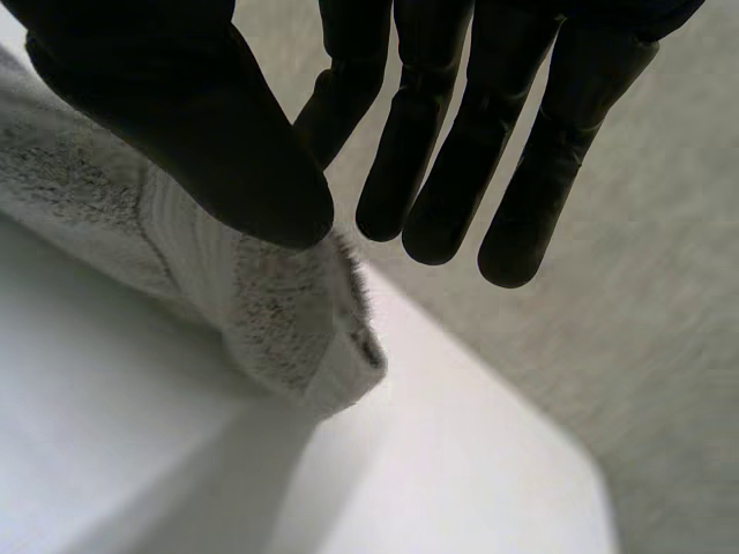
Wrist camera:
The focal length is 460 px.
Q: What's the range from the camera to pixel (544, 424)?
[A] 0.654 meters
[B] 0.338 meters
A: A
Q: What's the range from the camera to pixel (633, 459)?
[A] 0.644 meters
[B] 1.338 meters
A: A
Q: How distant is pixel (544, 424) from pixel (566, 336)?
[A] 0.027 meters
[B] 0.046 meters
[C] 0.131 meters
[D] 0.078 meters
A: C
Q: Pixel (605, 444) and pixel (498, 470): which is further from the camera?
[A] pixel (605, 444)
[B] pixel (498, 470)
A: A
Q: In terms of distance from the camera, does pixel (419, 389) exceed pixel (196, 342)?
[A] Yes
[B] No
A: A
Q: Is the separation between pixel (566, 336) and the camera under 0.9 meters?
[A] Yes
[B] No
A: A
